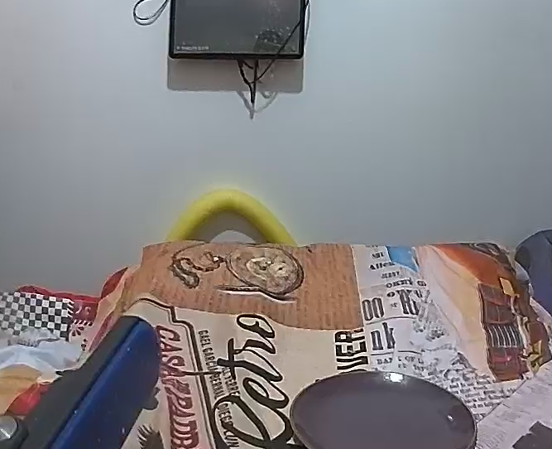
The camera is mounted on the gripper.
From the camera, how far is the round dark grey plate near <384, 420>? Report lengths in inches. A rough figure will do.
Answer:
About 21 in
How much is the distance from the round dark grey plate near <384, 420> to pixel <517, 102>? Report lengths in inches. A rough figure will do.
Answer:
About 55 in
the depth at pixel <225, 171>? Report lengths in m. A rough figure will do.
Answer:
About 1.57 m
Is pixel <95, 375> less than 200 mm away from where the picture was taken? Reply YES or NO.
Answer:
YES
